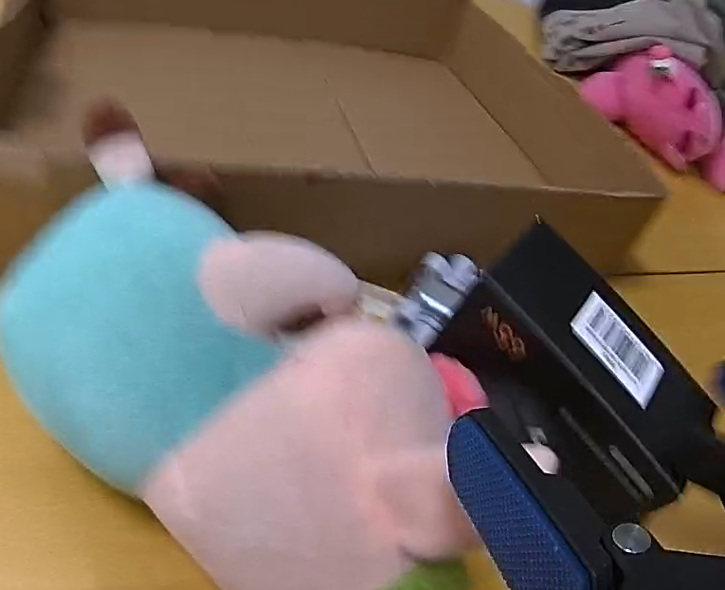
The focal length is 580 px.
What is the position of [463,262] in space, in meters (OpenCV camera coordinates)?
(0.053, -0.016, 0.301)

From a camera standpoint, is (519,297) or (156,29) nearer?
(519,297)

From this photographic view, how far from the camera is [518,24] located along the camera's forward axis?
0.933 metres

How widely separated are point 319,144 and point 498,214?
163 mm

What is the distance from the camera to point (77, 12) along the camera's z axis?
434mm

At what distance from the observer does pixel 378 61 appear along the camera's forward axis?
55.6 cm

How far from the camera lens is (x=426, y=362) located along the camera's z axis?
16.4 cm

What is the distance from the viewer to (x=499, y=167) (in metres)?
0.464

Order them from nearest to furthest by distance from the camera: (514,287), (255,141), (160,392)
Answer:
(160,392), (514,287), (255,141)

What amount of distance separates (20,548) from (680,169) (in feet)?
2.358

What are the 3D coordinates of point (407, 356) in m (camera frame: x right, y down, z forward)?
(0.013, 0.017, 0.158)

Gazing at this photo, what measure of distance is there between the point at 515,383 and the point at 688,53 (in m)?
0.710

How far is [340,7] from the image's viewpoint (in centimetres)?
51.1

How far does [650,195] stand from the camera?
356 mm

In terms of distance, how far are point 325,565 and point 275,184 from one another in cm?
14.4

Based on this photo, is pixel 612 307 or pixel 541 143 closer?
pixel 612 307

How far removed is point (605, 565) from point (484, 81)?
55.3 cm

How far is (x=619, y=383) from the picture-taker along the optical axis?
0.552 feet

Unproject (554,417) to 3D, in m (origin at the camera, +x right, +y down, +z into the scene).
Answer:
(0.063, 0.039, 0.178)

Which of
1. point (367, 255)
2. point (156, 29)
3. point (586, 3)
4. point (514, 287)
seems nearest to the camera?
point (514, 287)

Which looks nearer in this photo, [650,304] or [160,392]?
[160,392]

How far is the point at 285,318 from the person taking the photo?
0.167m

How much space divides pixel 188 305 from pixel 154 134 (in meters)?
0.240
